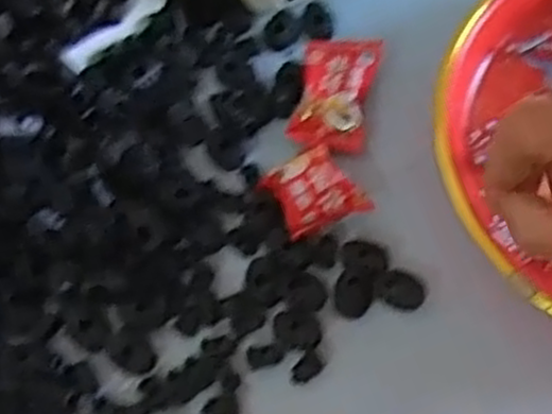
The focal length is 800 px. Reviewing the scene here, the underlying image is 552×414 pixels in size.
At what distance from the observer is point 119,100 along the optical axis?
0.407 m

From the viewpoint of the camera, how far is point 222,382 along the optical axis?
1.128 ft

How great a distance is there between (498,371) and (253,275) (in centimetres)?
11.7

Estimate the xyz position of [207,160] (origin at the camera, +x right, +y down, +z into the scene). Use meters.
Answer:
(-0.033, -0.022, 0.391)

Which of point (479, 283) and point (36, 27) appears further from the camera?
point (36, 27)

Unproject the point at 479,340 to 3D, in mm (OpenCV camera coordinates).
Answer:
(90, 59, 347)

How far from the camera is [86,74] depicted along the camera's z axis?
40.6 centimetres

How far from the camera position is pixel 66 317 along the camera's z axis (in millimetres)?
362

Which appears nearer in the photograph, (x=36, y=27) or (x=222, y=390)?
(x=222, y=390)

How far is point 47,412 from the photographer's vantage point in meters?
0.343

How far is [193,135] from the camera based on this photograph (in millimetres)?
400

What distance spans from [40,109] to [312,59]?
0.133 metres

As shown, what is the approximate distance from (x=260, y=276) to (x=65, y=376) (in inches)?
3.67

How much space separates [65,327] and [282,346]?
9.7 centimetres

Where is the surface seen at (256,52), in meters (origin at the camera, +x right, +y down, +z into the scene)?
(-0.010, -0.081, 0.423)

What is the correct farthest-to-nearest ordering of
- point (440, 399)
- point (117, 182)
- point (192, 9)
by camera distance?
point (192, 9)
point (117, 182)
point (440, 399)

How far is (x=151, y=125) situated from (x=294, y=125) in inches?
2.80

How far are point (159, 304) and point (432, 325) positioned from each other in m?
0.121

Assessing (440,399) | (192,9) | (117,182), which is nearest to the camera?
(440,399)

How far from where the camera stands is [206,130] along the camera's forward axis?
15.78 inches

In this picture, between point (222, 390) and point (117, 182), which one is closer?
point (222, 390)

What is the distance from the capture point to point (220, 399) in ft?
1.117

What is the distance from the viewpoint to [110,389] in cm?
34.6
